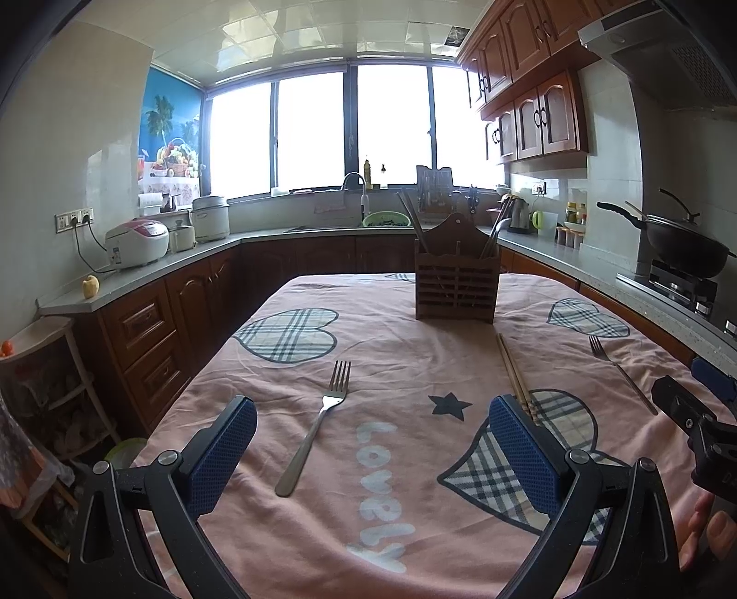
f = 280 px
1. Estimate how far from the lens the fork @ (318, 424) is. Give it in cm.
roughly 27.6 cm
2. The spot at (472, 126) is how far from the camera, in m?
roughly 1.936 m
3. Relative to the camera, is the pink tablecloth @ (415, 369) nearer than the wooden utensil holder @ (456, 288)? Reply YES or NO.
YES
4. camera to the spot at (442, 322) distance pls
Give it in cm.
roughly 50.8 cm
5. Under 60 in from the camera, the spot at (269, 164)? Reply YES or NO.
NO
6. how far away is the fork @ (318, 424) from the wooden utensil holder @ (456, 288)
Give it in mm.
roughly 342 mm
